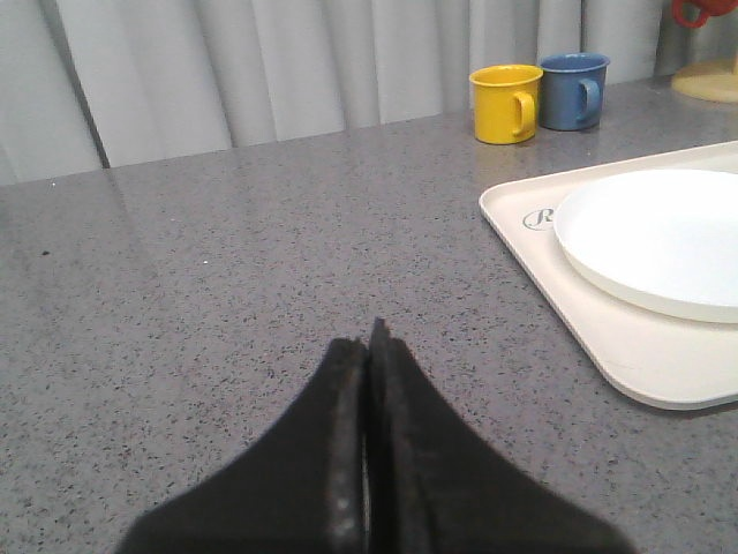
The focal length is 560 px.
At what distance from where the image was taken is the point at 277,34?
0.67 metres

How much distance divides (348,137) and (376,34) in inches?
5.06

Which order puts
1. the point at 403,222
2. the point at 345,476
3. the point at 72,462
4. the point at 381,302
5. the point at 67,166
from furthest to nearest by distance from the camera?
1. the point at 67,166
2. the point at 403,222
3. the point at 381,302
4. the point at 72,462
5. the point at 345,476

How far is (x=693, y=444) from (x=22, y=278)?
50.7cm

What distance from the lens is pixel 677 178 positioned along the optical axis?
0.46 metres

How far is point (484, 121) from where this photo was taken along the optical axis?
632mm

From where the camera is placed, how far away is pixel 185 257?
48.6cm

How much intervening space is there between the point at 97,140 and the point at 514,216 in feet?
1.71

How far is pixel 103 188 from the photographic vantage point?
0.65 meters

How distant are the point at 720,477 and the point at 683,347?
8.5cm

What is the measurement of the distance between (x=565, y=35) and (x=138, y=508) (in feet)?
2.29

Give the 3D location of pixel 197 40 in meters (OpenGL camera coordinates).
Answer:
(-0.198, 0.241, -0.654)

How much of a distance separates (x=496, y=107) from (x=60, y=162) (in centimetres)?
51.9

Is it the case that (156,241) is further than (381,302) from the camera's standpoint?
Yes

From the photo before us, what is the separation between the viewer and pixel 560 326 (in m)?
0.35

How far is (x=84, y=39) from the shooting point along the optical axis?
629mm

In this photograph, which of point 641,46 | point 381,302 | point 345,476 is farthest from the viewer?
point 641,46

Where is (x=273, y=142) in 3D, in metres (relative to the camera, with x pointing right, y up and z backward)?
(-0.124, 0.140, -0.730)

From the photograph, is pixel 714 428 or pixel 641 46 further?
pixel 641 46

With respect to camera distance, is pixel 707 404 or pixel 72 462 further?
pixel 72 462

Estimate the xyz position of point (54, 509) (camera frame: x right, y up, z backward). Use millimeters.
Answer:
(-156, -128, -282)

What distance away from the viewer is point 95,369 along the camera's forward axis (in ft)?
1.22

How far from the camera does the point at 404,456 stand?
0.08 meters
